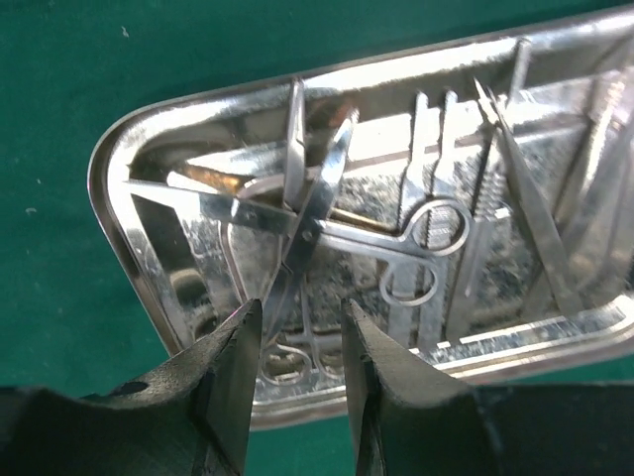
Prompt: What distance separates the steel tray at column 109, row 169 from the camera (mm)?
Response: 139mm

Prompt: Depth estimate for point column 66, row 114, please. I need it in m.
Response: 0.129m

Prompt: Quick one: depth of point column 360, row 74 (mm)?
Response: 131mm

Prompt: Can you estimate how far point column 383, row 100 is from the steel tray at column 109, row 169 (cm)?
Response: 10.2cm

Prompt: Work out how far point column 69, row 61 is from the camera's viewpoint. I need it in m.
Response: 0.122m

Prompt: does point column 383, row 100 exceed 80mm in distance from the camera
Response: yes

